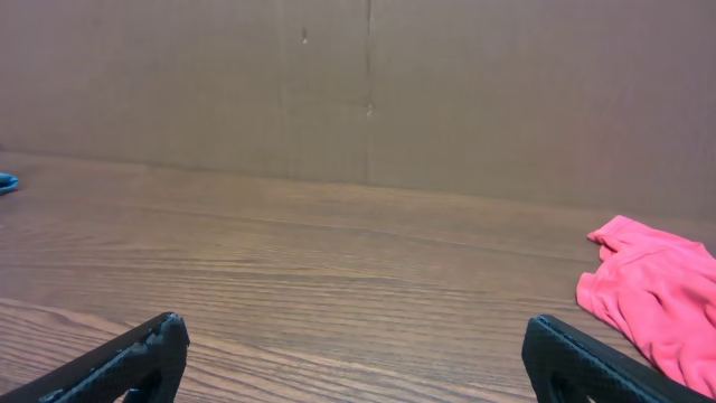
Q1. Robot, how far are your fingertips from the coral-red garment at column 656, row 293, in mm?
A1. about 413 mm

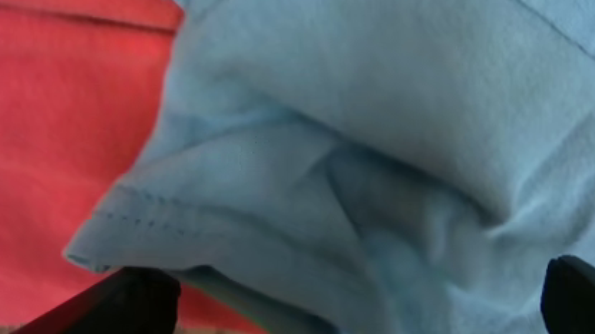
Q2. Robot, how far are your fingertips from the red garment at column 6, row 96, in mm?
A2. about 89 mm

